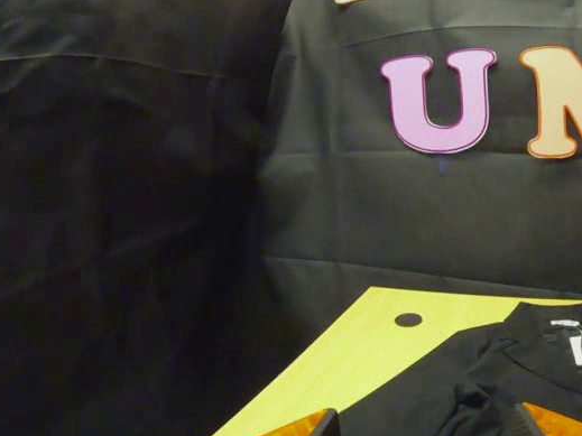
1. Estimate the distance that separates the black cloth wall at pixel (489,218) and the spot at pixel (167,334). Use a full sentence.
The black cloth wall at pixel (489,218) and the spot at pixel (167,334) are 76.9 cm apart.
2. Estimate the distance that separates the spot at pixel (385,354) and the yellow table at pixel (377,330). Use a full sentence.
The spot at pixel (385,354) and the yellow table at pixel (377,330) are 8.0 cm apart.
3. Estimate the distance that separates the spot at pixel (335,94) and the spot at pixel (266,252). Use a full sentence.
The spot at pixel (335,94) and the spot at pixel (266,252) are 54.2 cm apart.
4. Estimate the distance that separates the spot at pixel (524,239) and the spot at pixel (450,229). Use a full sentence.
The spot at pixel (524,239) and the spot at pixel (450,229) are 18.1 cm apart.
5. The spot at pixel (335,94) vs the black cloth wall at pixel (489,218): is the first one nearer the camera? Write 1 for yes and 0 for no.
0
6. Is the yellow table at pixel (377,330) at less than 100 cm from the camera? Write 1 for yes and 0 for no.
1
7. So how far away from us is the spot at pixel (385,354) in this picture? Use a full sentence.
The spot at pixel (385,354) has a depth from the camera of 47.5 cm.
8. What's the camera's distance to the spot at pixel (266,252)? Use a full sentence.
The spot at pixel (266,252) has a depth from the camera of 104.9 cm.
